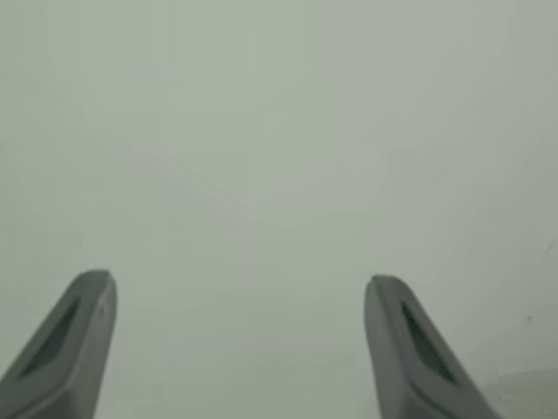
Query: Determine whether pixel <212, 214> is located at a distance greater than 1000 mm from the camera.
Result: no
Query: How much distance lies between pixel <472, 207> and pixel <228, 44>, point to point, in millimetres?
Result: about 296 mm
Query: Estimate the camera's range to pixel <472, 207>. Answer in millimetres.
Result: about 663 mm
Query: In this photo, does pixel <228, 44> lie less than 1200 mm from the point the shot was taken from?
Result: yes
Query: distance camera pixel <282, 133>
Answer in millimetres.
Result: about 649 mm
